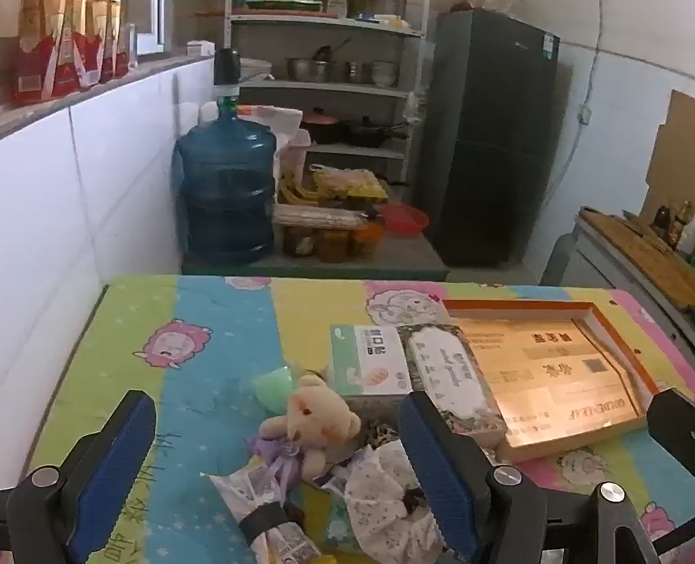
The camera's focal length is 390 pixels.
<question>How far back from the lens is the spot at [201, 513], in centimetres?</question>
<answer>26.1 centimetres</answer>
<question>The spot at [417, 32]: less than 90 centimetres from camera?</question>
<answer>no</answer>
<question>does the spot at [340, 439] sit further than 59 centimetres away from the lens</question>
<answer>no</answer>
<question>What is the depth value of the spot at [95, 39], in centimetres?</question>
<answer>36.4 centimetres</answer>
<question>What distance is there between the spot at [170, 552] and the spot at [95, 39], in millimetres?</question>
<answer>587 millimetres</answer>
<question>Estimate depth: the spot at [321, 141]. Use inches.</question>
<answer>81.0 inches</answer>
